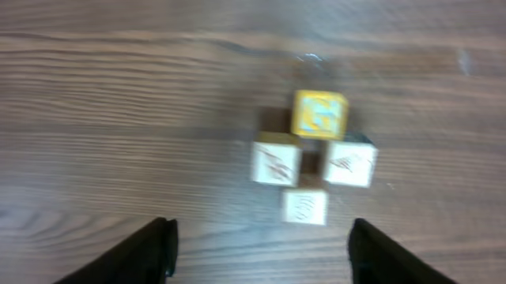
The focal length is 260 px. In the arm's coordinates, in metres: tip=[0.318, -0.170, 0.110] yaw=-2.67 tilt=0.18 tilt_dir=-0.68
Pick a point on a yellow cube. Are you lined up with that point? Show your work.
Yellow cube: at (320, 107)
Going straight down, the gripper lands at: (262, 155)
Offset right in the image ≈ 0.037 m
Offset up in the image ≈ 0.035 m
Image right, in the arm's axes = (cos(yaw), sin(yaw)) = (cos(-2.67), sin(-2.67)) = (-0.891, -0.454)
Image up, in the arm's axes = (-sin(yaw), cos(yaw)) = (0.454, -0.891)
Move = offset right × image right + offset up × image up = 0.037 × (-0.891, -0.454) + 0.035 × (0.454, -0.891) = (-0.017, -0.048) m
Goal = tip + move = (0.318, -0.170) + (-0.017, -0.048) = (0.301, -0.218) m
Distance to move = √((-0.017)² + (-0.048)²) = 0.051 m
Lined up (within 0.02 m)? 0.051 ≥ 0.02, so no
